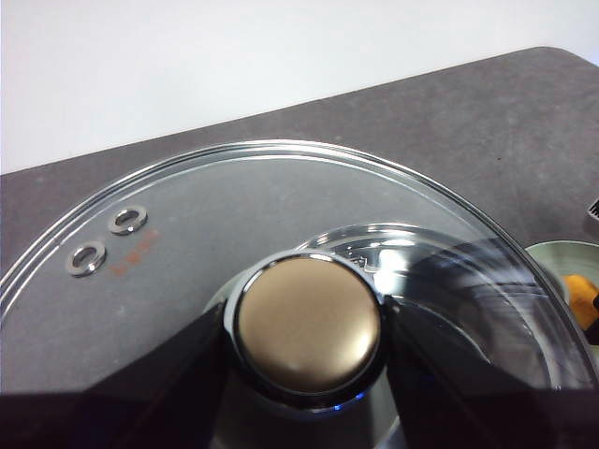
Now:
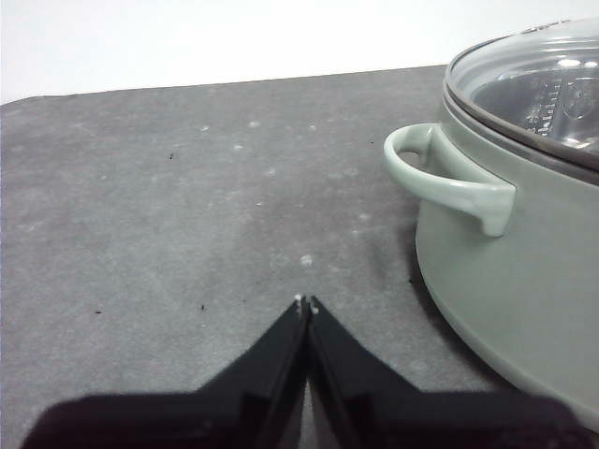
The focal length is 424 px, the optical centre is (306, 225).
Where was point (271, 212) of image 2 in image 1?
hidden
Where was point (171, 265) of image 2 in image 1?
out of view
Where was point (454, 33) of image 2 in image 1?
[280, 89]
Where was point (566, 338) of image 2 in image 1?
out of view
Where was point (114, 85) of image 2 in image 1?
out of view
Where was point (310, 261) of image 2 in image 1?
hidden
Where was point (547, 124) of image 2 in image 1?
hidden
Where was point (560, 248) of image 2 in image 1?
out of view
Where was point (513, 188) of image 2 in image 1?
out of view
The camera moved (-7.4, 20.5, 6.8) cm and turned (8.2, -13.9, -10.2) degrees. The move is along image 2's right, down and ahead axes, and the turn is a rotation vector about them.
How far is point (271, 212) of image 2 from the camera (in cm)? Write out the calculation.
Same point in image 1: hidden, so can't triangulate
Estimated depth ≈ 39.6 cm
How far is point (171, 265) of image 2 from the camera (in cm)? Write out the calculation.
Same point in image 1: out of view, so can't triangulate
Estimated depth ≈ 34.2 cm
